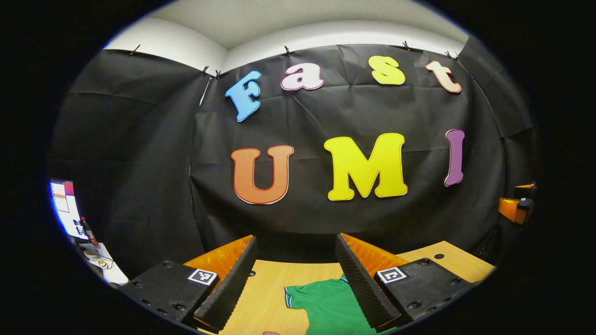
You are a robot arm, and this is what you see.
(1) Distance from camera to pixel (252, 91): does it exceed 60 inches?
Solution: no
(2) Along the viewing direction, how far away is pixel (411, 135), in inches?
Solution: 22.1 inches
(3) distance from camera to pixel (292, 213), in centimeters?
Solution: 61.8 centimeters
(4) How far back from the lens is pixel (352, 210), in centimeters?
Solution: 61.1 centimeters
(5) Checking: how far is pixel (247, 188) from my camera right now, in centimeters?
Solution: 64.8 centimeters
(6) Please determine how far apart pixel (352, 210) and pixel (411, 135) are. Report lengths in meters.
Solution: 0.518 meters
